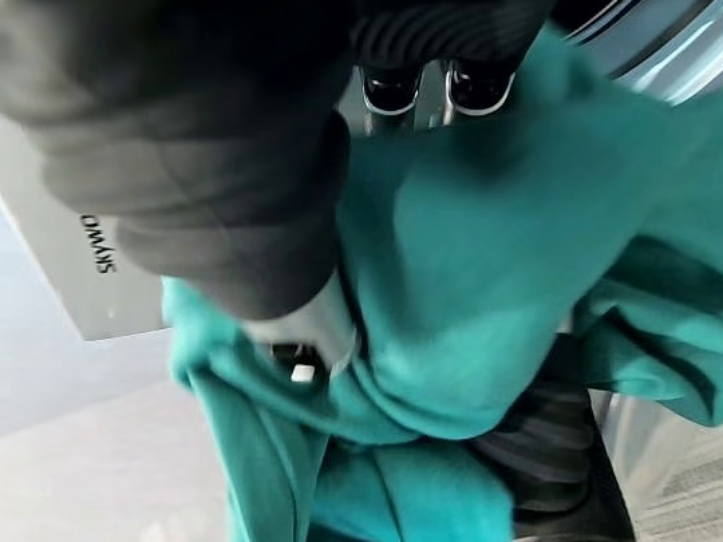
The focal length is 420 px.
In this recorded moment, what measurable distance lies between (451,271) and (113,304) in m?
0.223

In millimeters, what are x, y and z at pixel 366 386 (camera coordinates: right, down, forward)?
(1, 33, 118)

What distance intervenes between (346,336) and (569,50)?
9.6 cm

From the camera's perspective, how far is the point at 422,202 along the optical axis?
103mm

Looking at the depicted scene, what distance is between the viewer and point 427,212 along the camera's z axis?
0.103m

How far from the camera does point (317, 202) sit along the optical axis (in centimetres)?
7.7

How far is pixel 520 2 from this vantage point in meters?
0.080

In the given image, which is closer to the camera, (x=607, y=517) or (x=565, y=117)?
(x=565, y=117)

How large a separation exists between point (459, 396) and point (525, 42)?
0.088 m

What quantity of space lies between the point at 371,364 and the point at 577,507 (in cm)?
12.2

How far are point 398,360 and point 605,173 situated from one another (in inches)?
2.90

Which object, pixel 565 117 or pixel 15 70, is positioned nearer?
pixel 15 70

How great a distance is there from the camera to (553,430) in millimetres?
172

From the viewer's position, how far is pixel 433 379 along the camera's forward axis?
0.373 feet

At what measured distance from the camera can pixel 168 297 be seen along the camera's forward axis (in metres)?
0.112

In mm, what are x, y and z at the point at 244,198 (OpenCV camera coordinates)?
(-19, -12, 70)

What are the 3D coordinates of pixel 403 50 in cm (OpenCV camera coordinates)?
(0.8, -4.3, 8.7)

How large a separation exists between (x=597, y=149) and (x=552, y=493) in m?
0.132

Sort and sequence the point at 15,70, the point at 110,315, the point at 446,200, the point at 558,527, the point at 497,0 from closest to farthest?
the point at 15,70, the point at 497,0, the point at 446,200, the point at 558,527, the point at 110,315

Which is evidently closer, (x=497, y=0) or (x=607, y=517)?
(x=497, y=0)

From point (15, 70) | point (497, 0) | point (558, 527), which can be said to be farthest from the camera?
point (558, 527)

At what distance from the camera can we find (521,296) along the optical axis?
4.42 inches

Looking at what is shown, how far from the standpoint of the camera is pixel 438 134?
0.112 metres
